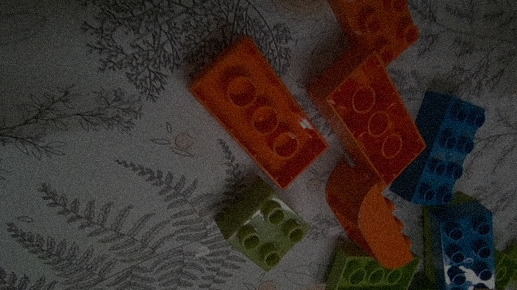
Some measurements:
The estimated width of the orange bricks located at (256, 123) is 31 mm.
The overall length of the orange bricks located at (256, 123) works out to 64 mm.
